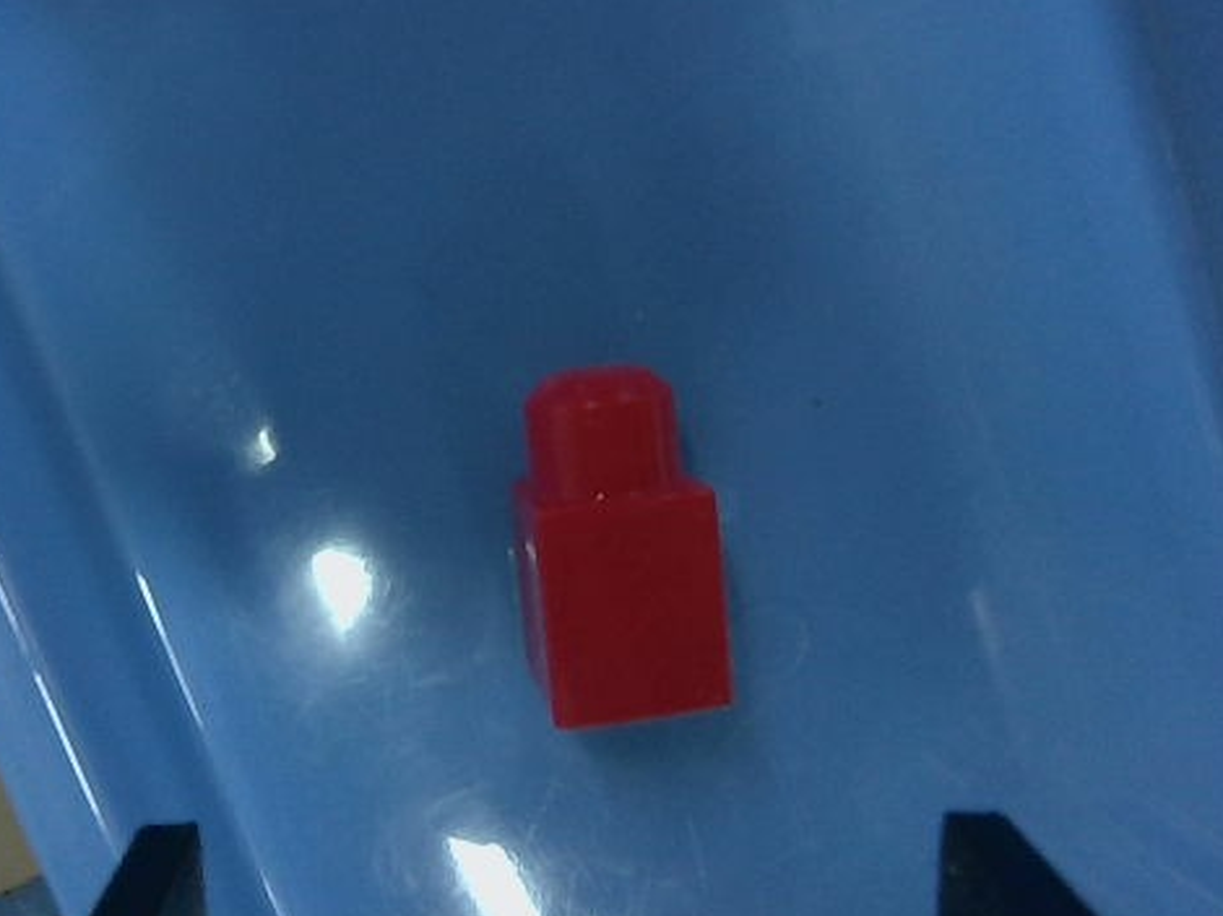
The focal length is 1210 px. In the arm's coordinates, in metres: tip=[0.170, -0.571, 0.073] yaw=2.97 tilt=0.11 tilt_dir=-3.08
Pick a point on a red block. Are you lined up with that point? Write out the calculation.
Red block: pixel (625, 568)
Going straight down, the gripper lands at: (496, 680)
Error right in the image ≈ 0.018 m
Error up in the image ≈ 0.029 m
Image right, in the arm's axes = (cos(yaw), sin(yaw)) = (cos(2.97), sin(2.97)) = (-0.985, 0.171)
Image up, in the arm's axes = (-sin(yaw), cos(yaw)) = (-0.171, -0.985)
Move = error right × image right + error up × image up = 0.018 × (-0.985, 0.171) + 0.029 × (-0.171, -0.985) = (-0.023, -0.025) m
Target = tip + move = (0.170, -0.571) + (-0.023, -0.025) = (0.147, -0.596) m
Length of the move = √((-0.023)² + (-0.025)²) = 0.034 m
Lined up (within 0.02 m)? 0.034 ≥ 0.02, so no
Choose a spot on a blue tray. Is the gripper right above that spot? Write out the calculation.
Blue tray: pixel (24, 305)
Going straight down, the gripper lands at: (496, 680)
Error right in the image ≈ -0.083 m
Error up in the image ≈ 0.074 m
Image right, in the arm's axes = (cos(yaw), sin(yaw)) = (cos(2.97), sin(2.97)) = (-0.985, 0.171)
Image up, in the arm's axes = (-sin(yaw), cos(yaw)) = (-0.171, -0.985)
Move = error right × image right + error up × image up = -0.083 × (-0.985, 0.171) + 0.074 × (-0.171, -0.985) = (0.069, -0.087) m
Target = tip + move = (0.170, -0.571) + (0.069, -0.087) = (0.239, -0.658) m
Length of the move = √(0.069² + (-0.087)²) = 0.111 m
Lined up (within 0.02 m)? 0.111 ≥ 0.02, so no
